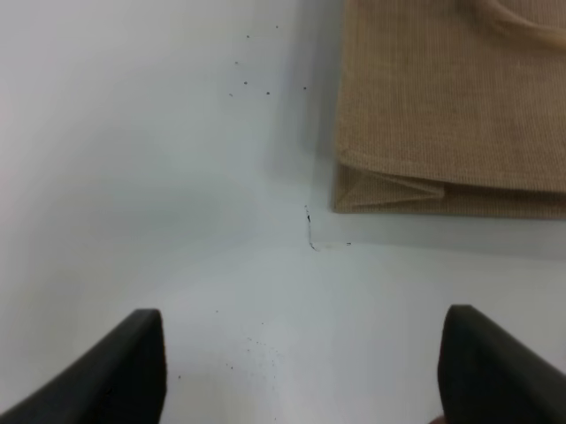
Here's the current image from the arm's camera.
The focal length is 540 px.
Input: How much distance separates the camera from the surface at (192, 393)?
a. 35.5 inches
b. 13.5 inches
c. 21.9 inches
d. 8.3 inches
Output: b. 13.5 inches
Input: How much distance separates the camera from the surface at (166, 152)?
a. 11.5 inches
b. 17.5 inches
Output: b. 17.5 inches
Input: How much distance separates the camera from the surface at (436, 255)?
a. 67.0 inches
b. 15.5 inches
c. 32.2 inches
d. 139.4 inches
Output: b. 15.5 inches
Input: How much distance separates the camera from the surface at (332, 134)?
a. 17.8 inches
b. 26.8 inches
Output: a. 17.8 inches
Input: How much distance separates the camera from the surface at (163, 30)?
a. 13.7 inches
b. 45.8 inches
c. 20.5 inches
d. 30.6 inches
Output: c. 20.5 inches
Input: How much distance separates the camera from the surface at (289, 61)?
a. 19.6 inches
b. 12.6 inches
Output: a. 19.6 inches
